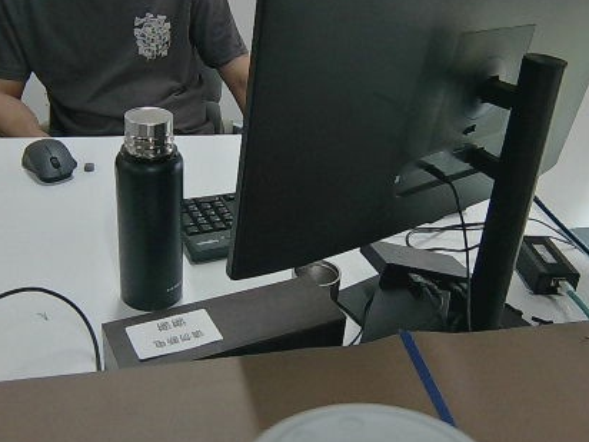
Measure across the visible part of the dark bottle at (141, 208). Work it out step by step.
Physical span ≈ 6.3 cm
Edges: (117, 208), (179, 208)
Span in pixels = 179 - 117 = 62 px
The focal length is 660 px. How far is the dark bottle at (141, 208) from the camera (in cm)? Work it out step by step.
Distance = focal length * physical span / span in pixels = 660 * 6.3 / 62 = 67.1 cm
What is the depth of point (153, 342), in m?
0.610
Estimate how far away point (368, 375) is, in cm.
54.6
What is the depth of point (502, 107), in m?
0.632
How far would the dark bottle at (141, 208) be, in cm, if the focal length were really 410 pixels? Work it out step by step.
Distance = focal length * physical span / span in pixels = 410 * 6.3 / 62 = 41.7 cm
